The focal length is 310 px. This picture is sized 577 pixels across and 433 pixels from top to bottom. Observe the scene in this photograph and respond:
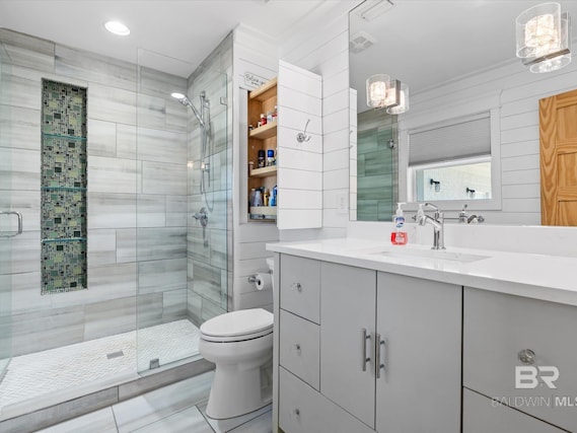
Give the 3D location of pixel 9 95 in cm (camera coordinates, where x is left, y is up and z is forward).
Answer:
(207, 89, 231)

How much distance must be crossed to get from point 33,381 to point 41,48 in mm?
2414

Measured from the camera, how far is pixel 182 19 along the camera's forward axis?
2.17 m

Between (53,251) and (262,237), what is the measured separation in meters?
1.69

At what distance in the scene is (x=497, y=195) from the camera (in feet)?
4.25

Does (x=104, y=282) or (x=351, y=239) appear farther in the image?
(x=104, y=282)

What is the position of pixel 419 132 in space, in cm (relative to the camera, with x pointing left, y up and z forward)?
(-68, 44, 159)

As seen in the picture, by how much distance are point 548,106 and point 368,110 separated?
0.86m

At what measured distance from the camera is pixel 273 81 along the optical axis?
2064 millimetres

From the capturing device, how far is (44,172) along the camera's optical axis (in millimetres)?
2451

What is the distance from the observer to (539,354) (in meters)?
0.68

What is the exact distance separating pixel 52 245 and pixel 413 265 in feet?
9.02

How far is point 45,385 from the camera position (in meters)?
1.88

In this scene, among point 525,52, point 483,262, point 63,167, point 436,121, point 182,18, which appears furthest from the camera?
point 63,167

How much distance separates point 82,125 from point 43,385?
1951 mm

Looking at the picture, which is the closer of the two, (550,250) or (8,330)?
(550,250)

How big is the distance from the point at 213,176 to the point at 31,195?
1.39 meters

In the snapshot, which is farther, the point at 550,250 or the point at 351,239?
the point at 351,239

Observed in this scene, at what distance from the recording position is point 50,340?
243cm

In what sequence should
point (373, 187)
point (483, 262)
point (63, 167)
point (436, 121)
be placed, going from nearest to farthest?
point (483, 262) → point (436, 121) → point (373, 187) → point (63, 167)

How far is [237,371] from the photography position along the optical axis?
166cm

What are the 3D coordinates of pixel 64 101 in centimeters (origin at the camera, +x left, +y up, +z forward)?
(185, 95, 257)

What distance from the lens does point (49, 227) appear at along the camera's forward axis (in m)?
2.47
